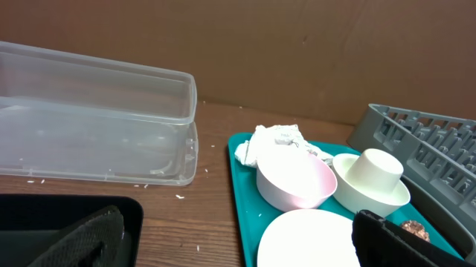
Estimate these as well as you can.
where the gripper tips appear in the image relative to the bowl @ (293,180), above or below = Below.
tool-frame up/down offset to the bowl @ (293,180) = Down by 16cm.
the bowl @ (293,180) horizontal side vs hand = Right.
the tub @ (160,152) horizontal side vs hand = Left.
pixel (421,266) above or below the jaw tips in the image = Below.
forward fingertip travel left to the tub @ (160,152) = 23cm.
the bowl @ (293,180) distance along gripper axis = 23cm.
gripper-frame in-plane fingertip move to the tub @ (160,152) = Left by 11cm, then down by 11cm.
